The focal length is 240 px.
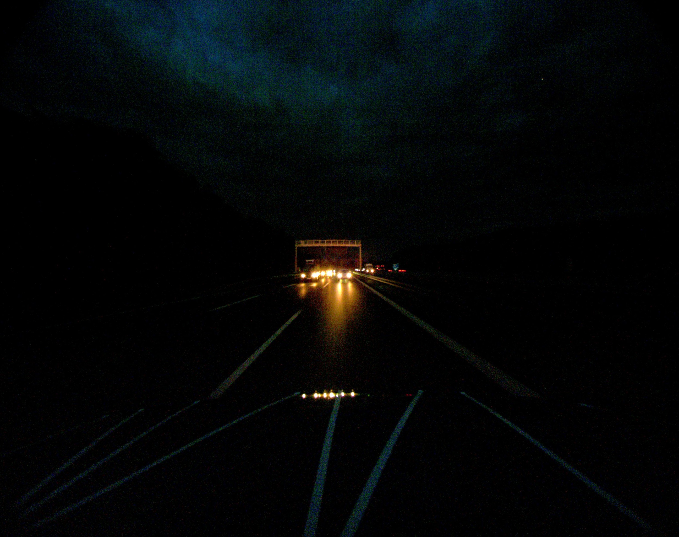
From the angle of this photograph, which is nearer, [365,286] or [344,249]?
[365,286]

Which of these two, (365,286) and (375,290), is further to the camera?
(365,286)

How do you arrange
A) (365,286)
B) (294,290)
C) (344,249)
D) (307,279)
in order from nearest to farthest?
(294,290), (365,286), (307,279), (344,249)

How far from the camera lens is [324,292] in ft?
55.4

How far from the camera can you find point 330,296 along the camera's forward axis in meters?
14.6

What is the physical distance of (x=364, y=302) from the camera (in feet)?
37.1

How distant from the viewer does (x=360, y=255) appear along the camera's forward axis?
6469 cm

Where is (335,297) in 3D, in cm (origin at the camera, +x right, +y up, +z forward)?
(-32, -153, 1384)

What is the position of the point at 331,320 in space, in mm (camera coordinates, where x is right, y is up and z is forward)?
(-304, -1600, 7712)

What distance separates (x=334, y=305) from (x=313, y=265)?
831 inches

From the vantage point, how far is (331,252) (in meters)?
61.6

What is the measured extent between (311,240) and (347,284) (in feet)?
129

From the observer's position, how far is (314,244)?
60.4m

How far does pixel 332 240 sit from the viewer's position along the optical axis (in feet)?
198

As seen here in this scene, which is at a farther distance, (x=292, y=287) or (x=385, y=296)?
(x=292, y=287)

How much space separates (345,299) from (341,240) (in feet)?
162

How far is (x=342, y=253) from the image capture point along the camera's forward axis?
6432cm

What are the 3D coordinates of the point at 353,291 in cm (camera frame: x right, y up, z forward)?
(88, -144, 1696)

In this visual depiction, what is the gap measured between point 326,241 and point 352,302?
164ft

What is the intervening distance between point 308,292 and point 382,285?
586 cm

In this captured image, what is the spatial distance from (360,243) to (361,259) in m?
4.08

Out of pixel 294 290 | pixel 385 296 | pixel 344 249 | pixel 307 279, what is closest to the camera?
pixel 385 296

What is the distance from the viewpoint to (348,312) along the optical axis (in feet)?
29.7
